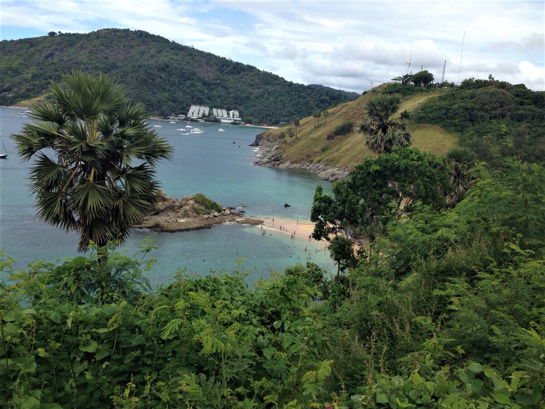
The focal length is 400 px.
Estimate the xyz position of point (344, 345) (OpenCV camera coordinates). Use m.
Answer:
(1.09, 2.11, 5.95)

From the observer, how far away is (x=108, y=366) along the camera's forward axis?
4.82 metres

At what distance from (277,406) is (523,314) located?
359 centimetres

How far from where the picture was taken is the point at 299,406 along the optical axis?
4.06 meters

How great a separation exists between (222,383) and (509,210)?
22.0ft

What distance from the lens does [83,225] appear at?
1172 centimetres

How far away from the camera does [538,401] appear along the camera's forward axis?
3.48m

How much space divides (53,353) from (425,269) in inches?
258

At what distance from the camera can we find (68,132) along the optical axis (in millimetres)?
11812

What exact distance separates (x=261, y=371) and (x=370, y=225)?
725 inches

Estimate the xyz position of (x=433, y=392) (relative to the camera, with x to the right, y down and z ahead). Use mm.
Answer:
(1521, 1779, 3750)

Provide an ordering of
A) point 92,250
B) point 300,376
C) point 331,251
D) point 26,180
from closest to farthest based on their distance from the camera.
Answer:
point 300,376
point 92,250
point 331,251
point 26,180

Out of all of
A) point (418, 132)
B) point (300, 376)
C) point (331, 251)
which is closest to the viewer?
point (300, 376)

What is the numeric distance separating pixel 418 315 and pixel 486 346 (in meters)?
1.38

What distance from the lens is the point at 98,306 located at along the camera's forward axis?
5523 mm

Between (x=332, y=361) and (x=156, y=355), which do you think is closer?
(x=332, y=361)

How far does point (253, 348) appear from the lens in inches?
204

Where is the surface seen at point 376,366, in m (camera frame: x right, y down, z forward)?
(1.47, 2.29, 5.59)

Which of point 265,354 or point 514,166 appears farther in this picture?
point 514,166

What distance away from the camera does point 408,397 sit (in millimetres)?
3938

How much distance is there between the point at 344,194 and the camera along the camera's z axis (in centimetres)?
2248

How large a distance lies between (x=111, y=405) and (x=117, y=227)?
8.10 metres
